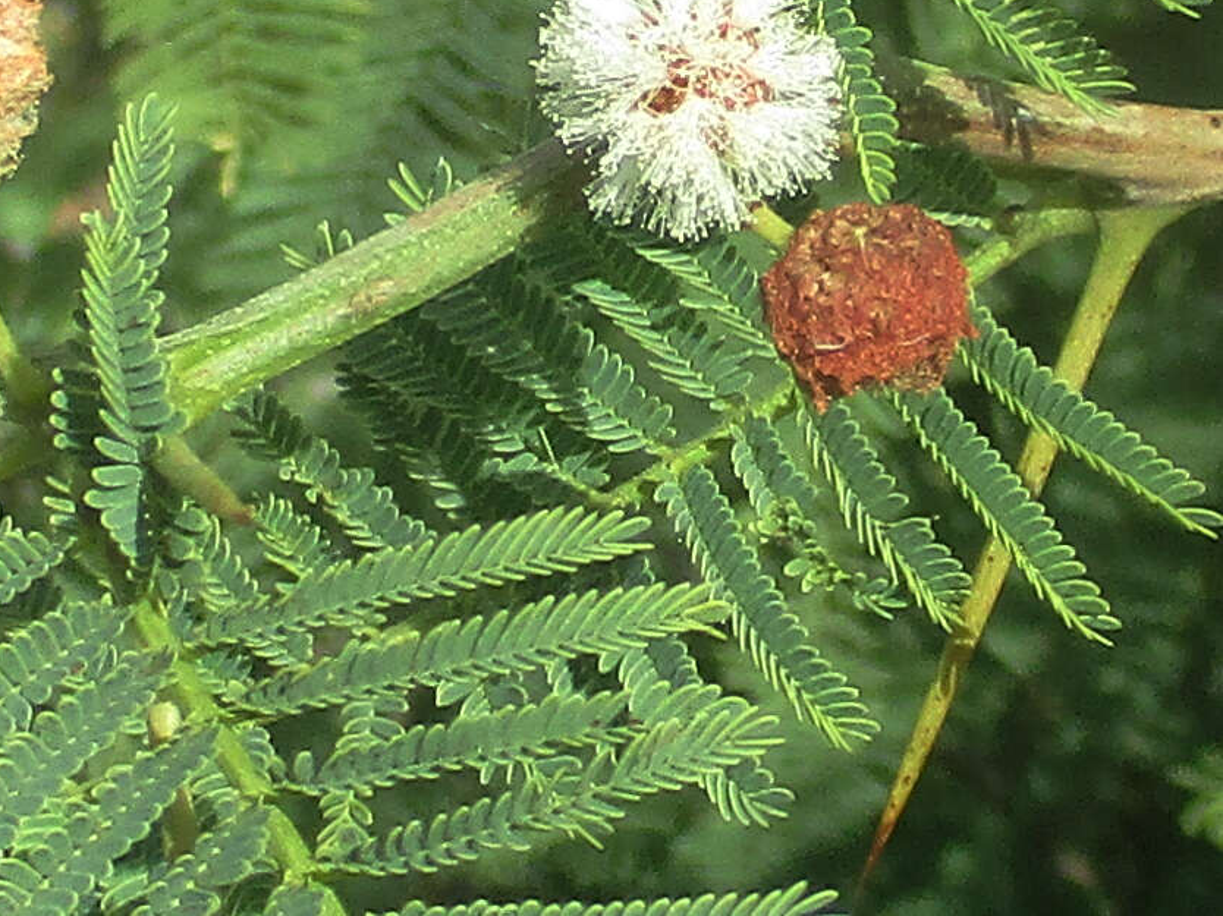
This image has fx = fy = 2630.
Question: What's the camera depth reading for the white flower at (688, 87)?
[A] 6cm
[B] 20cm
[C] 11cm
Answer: [C]

